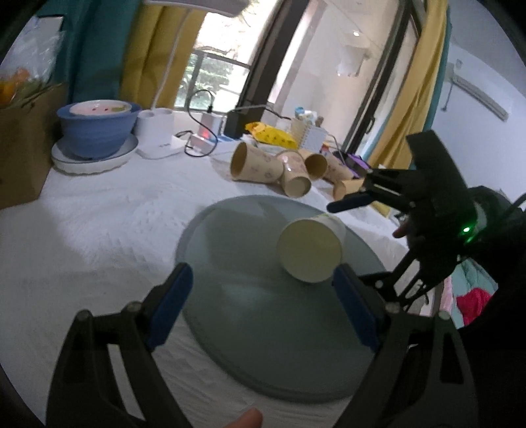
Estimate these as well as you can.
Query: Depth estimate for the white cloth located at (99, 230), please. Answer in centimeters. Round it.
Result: 17 cm
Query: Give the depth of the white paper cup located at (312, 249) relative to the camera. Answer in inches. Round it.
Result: 8 in
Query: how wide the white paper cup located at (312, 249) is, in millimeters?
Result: 74 mm
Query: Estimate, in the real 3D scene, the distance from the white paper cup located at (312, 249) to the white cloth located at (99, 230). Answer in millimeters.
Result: 236 mm
